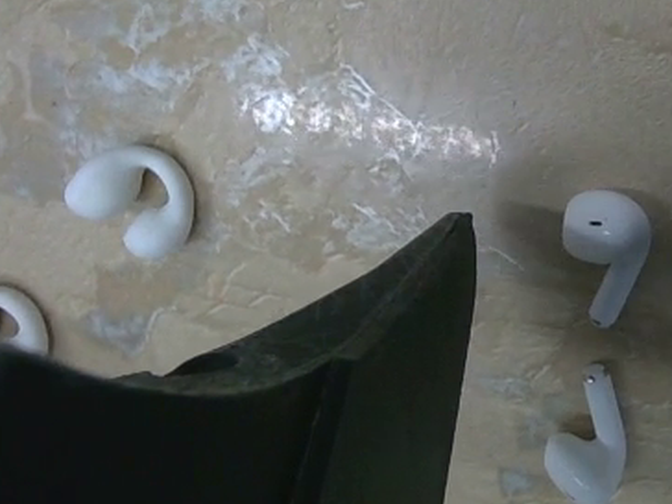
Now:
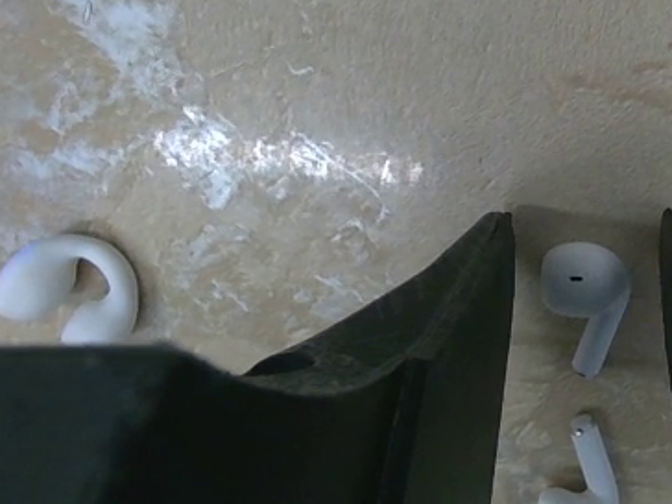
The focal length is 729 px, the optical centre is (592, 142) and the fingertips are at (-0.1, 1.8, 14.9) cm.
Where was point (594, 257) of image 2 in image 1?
[618, 206]
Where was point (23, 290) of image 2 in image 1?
[95, 193]
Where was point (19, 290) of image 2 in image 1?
[91, 193]
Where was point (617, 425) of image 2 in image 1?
[630, 378]
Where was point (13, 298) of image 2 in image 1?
[86, 199]
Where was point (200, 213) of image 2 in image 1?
[253, 135]
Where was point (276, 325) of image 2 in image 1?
[314, 248]
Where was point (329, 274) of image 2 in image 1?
[366, 203]
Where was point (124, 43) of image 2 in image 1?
out of view
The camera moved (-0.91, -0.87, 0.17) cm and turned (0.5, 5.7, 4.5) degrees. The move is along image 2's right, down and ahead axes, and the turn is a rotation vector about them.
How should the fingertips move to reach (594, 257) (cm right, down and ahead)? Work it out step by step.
In image 1: (618, 206)
Lens distortion: small
With the camera's turn undone = (618, 206) rotated by (-0.5, -5.7, -4.5) degrees = (551, 213)
Parallax in y = 213 - 257 = -44 px
Pixels from centre = 213 - 142 = 71 px
Depth = (focal length * move down - pixels from centre * move ahead) / parallax = (729 * (-0.87) - 71 * 0.17) / (-44) = (-634.23 - 12.07) / (-44) = -646.3 / (-44) = 14.7 cm
Right of the camera = (x - centre x) * depth / focal length = (594 - 592) * 14.7 / 729 = 0.0 cm
Down from the camera = (y - centre y) * depth / focal length = (257 - 142) * 14.7 / 729 = 2.3 cm
From the fingertips = (right, down, depth) - fingertips = (0.0, 2.3, 14.7) - (-0.1, 1.8, 14.9) = (0.1, 0.5, -0.2) cm
Between the fingers? yes
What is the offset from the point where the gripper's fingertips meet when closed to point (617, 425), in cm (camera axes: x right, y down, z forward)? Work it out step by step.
In image 1: (630, 378)
Lens distortion: small
With the camera's turn undone = (630, 378) rotated by (-0.5, -5.7, -4.5) degrees = (576, 384)
Parallax in x = 576 - 617 = -41 px
Pixels from centre = 576 - 592 = -16 px
Depth = (focal length * move right - pixels from centre * move ahead) / parallax = (729 * (-0.91) - (-16) * 0.17) / (-41) = (-663.39 - (-2.72)) / (-41) = -660.67 / (-41) = 16.1 cm
Right of the camera = (x - centre x) * depth / focal length = (617 - 592) * 16.1 / 729 = 0.6 cm
Down from the camera = (y - centre y) * depth / focal length = (425 - 142) * 16.1 / 729 = 6.3 cm
From the fingertips = (right, down, depth) - fingertips = (0.6, 6.3, 16.1) - (-0.1, 1.8, 14.9) = (0.7, 4.5, 1.2) cm
Between the fingers? no
